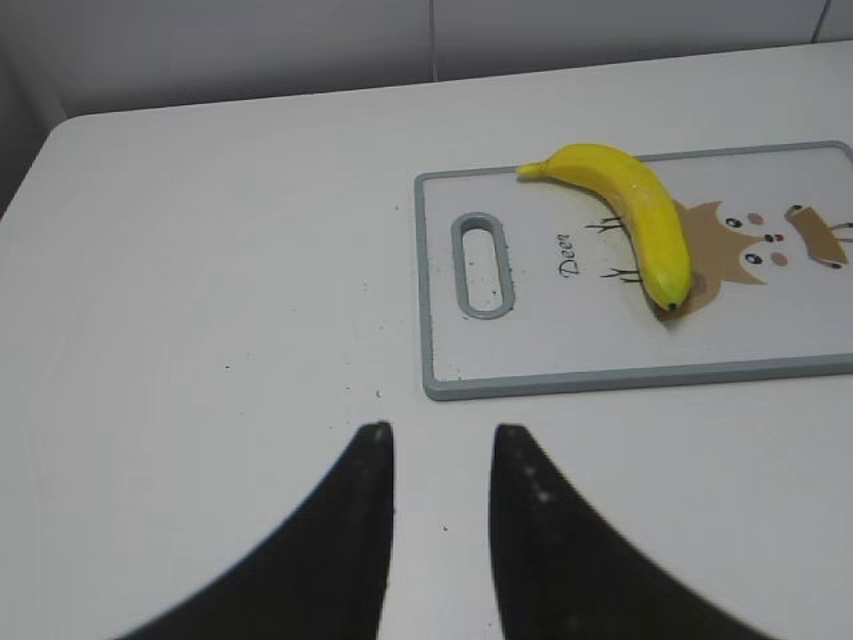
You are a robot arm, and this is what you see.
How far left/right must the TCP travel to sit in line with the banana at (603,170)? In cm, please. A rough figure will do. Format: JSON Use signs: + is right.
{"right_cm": 13}
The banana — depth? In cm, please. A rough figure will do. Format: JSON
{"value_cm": 50}
